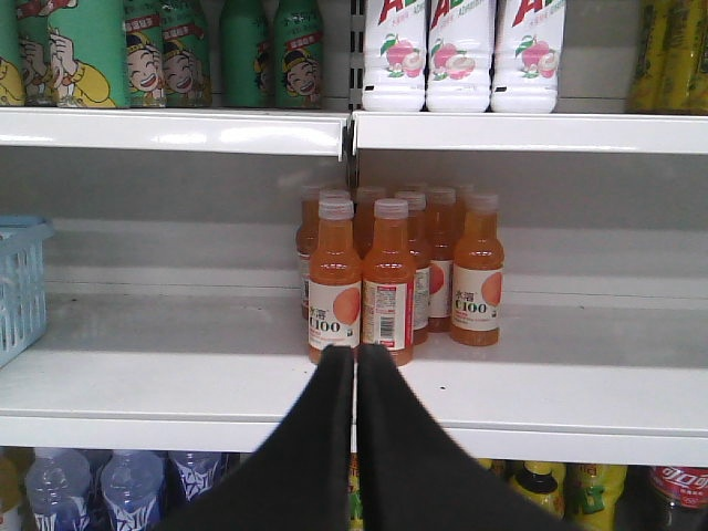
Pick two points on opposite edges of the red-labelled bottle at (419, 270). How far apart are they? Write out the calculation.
Actual span ≈ 19.1 cm
Edges: (409, 191), (428, 334)
Span in the image = √((428 − 409)² + (334 − 191)²) = 144 px
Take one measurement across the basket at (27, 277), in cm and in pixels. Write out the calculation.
Actual span ≈ 16.5 cm
Edges: (27, 216), (27, 346)
Span in the image = 346 − 216 = 130 px
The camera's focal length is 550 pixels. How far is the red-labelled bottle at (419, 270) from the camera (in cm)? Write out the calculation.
Distance from the camera = focal length × actual span / span in the image = 550 × 19.1 / 144 = 73.0 cm
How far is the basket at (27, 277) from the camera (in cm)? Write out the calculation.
Distance from the camera = focal length × actual span / span in the image = 550 × 16.5 / 130 = 69.8 cm
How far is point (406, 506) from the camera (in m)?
0.062
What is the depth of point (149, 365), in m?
0.647
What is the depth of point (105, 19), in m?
0.489
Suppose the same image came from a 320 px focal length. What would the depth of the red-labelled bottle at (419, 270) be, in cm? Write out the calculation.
Distance from the camera = focal length × actual span / span in the image = 320 × 19.1 / 144 = 42.4 cm
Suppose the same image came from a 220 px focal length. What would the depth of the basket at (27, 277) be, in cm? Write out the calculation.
Distance from the camera = focal length × actual span / span in the image = 220 × 16.5 / 130 = 27.9 cm
